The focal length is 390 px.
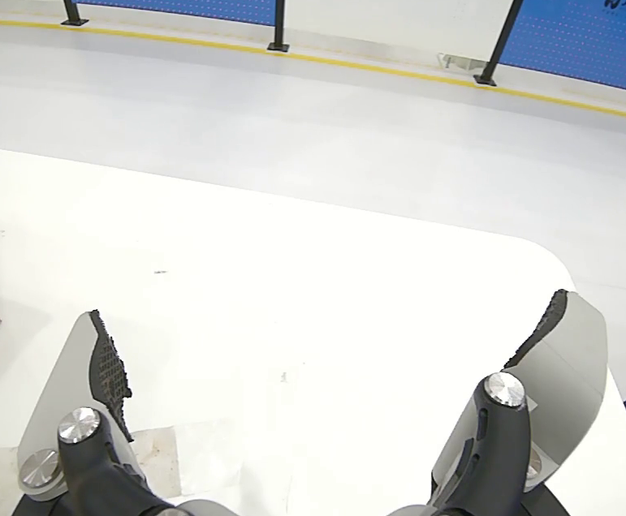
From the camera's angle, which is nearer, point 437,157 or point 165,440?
point 165,440

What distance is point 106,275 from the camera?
390 mm

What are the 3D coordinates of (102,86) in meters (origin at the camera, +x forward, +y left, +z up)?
(2.053, 1.114, 0.875)

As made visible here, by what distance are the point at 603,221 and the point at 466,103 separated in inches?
42.05

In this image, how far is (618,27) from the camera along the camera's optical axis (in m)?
2.32

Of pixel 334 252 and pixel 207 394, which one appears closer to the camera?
pixel 207 394

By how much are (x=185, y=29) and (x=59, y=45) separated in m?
0.76

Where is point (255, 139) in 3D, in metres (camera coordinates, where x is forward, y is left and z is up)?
(1.817, 0.298, 0.523)

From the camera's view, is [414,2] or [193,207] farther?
[414,2]

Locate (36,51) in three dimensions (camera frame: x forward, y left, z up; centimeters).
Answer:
(228.2, 162.5, 119.3)

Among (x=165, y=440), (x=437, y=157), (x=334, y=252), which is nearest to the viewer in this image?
(x=165, y=440)

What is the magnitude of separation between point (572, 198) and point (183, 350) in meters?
1.98

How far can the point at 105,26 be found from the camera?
8.571ft

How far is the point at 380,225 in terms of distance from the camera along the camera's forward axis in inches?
19.20

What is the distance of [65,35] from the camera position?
2.47m

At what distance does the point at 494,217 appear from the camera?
1612 mm

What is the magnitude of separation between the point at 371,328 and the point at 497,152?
6.290ft

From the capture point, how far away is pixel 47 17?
2649 millimetres

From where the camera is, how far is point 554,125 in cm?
229.1

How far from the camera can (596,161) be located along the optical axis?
206.1cm

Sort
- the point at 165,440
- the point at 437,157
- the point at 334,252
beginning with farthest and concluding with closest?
the point at 437,157
the point at 334,252
the point at 165,440

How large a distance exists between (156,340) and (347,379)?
0.17 metres

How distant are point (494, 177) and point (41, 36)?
9.132 ft
